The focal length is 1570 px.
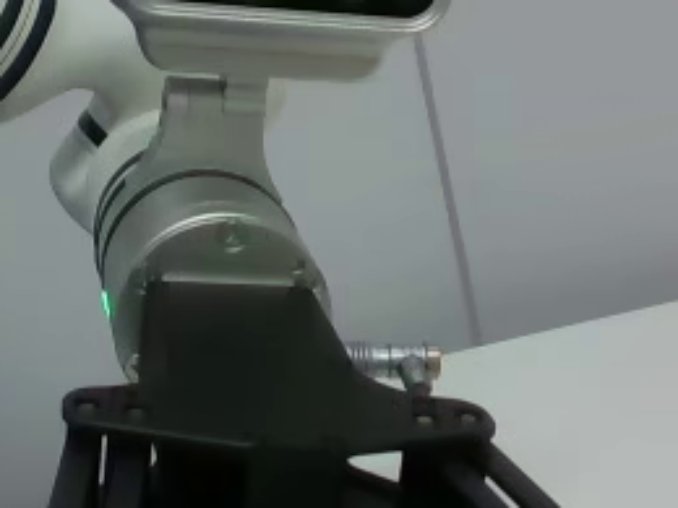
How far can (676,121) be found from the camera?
85.8cm

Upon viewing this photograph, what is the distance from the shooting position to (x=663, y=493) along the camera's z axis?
0.625 meters

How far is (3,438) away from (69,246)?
0.113 metres

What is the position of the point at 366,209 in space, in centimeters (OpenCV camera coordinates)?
(1.5, -2.4, 84.6)

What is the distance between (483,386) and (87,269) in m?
0.216

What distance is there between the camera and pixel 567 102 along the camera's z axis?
847mm

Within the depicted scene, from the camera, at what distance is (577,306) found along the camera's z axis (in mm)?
874

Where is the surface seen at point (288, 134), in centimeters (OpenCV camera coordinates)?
(-2.7, -6.3, 82.9)

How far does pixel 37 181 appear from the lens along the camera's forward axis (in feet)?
2.661

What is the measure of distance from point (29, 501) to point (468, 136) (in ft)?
1.009

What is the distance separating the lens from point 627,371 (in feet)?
2.490

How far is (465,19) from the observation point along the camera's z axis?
827 millimetres

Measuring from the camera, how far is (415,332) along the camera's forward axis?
34.07 inches

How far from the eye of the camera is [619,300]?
34.53 inches

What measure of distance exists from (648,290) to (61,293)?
31.7cm

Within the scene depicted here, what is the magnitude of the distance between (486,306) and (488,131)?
3.78 inches

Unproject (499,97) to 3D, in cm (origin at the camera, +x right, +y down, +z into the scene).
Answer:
(8.4, -8.3, 84.1)
